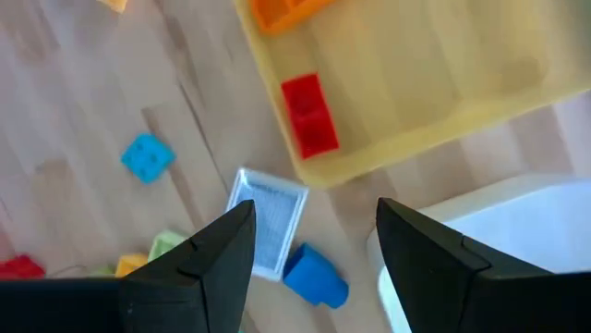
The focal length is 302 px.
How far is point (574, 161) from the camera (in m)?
0.275
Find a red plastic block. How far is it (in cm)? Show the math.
Location: (309, 117)
Edges: (297, 78), (320, 152)
Apparent size = √((320 − 297)² + (152 − 78)²) = 77 px
Real size ≈ 6.2 cm
Distance from the camera = focal length × real size / apparent size = 302 × 6.2 / 77 = 24.3 cm
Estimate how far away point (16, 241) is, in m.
0.297
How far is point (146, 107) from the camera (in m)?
0.281
